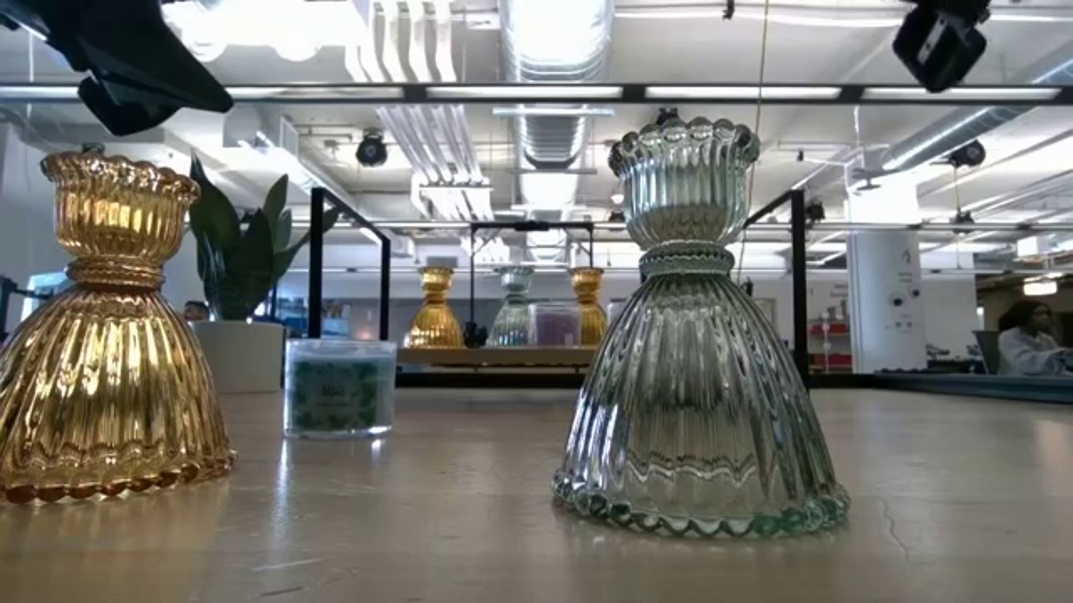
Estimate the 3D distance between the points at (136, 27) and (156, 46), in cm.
1.6
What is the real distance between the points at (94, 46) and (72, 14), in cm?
2.5
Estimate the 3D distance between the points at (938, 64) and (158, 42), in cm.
56.0
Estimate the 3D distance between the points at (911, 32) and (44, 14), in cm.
60.1
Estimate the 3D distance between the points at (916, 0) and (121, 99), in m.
0.54
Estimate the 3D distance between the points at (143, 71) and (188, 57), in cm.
2.8
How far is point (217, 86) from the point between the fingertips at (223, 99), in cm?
0.9
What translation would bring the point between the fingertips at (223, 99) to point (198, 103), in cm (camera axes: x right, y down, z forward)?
-1.6, 0.3, -0.2
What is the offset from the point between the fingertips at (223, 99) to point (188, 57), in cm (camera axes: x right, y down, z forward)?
-1.5, -2.2, -1.3
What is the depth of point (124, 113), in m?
0.42
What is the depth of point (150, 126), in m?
0.43
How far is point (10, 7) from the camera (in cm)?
33.6
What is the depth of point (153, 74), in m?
0.35
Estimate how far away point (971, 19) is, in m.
0.36
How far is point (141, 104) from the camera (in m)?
0.42
